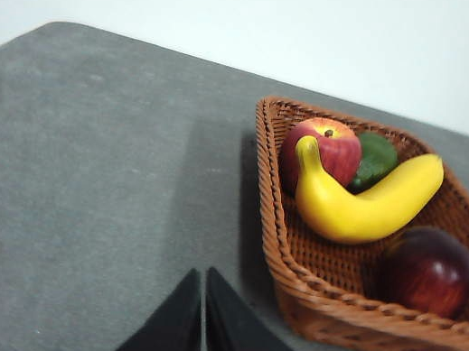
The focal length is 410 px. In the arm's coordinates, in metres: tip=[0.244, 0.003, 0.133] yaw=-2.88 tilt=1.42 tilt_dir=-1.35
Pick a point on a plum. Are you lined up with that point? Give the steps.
Plum: at (428, 272)
Where the gripper would land if lowered straight down: below the picture
Offset right in the picture ≈ 0.156 m
Offset up in the picture ≈ 0.102 m
Picture right, in the arm's axes = (cos(yaw), sin(yaw)) = (cos(-2.88), sin(-2.88)) = (-0.966, -0.259)
Picture up, in the arm's axes = (-sin(yaw), cos(yaw)) = (0.259, -0.966)
Move = offset right · picture right + offset up · picture up = 0.156 · (-0.966, -0.259) + 0.102 · (0.259, -0.966) = (-0.124, -0.139) m
New position = tip + move = (0.244, 0.003) + (-0.124, -0.139) = (0.120, -0.136) m
Length of the move = √((-0.124)² + (-0.139)²) = 0.186 m
Lined up (within 0.02 m)? 0.186 ≥ 0.02, so no
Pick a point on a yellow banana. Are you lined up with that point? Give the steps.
Yellow banana: at (363, 203)
Where the gripper would land if lowered straight down: below the picture
Offset right in the picture ≈ 0.139 m
Offset up in the picture ≈ 0.174 m
Picture right, in the arm's axes = (cos(yaw), sin(yaw)) = (cos(-2.88), sin(-2.88)) = (-0.966, -0.259)
Picture up, in the arm's axes = (-sin(yaw), cos(yaw)) = (0.259, -0.966)
Move = offset right · picture right + offset up · picture up = 0.139 · (-0.966, -0.259) + 0.174 · (0.259, -0.966) = (-0.089, -0.204) m
New position = tip + move = (0.244, 0.003) + (-0.089, -0.204) = (0.155, -0.201) m
Length of the move = √((-0.089)² + (-0.204)²) = 0.223 m
Lined up (within 0.02 m)? 0.223 ≥ 0.02, so no
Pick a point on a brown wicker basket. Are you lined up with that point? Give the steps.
Brown wicker basket: at (342, 312)
Where the gripper would land if lowered straight down: below the picture
Offset right in the picture ≈ 0.086 m
Offset up in the picture ≈ 0.057 m
Picture right, in the arm's axes = (cos(yaw), sin(yaw)) = (cos(-2.88), sin(-2.88)) = (-0.966, -0.259)
Picture up, in the arm's axes = (-sin(yaw), cos(yaw)) = (0.259, -0.966)
Move = offset right · picture right + offset up · picture up = 0.086 · (-0.966, -0.259) + 0.057 · (0.259, -0.966) = (-0.068, -0.077) m
New position = tip + move = (0.244, 0.003) + (-0.068, -0.077) = (0.176, -0.074) m
Length of the move = √((-0.068)² + (-0.077)²) = 0.103 m
Lined up (within 0.02 m)? 0.103 ≥ 0.02, so no
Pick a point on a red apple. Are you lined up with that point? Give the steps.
Red apple: at (332, 150)
Where the gripper would land if lowered straight down: below the picture
Offset right in the picture ≈ 0.117 m
Offset up in the picture ≈ 0.217 m
Picture right, in the arm's axes = (cos(yaw), sin(yaw)) = (cos(-2.88), sin(-2.88)) = (-0.966, -0.259)
Picture up, in the arm's axes = (-sin(yaw), cos(yaw)) = (0.259, -0.966)
Move = offset right · picture right + offset up · picture up = 0.117 · (-0.966, -0.259) + 0.217 · (0.259, -0.966) = (-0.057, -0.240) m
New position = tip + move = (0.244, 0.003) + (-0.057, -0.240) = (0.187, -0.237) m
Length of the move = √((-0.057)² + (-0.240)²) = 0.247 m
Lined up (within 0.02 m)? 0.247 ≥ 0.02, so no
